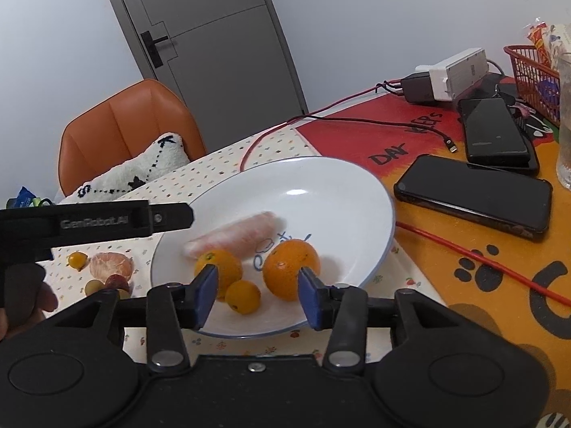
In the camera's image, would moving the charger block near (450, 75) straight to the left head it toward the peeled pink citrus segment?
Yes.
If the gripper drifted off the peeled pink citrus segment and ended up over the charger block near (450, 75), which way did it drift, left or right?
Right.
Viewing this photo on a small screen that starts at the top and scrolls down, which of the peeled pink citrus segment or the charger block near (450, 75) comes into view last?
The peeled pink citrus segment.
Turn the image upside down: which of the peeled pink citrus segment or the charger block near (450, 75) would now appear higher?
The peeled pink citrus segment.
